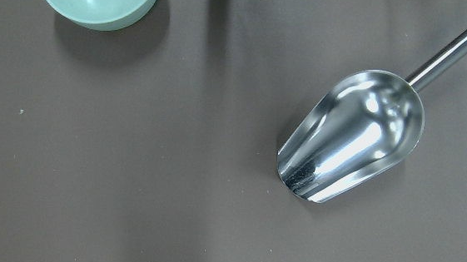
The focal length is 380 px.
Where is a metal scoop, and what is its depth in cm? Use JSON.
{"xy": [365, 126], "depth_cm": 38.5}
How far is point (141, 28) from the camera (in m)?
0.437
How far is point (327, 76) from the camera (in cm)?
41.5
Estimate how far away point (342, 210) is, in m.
0.405
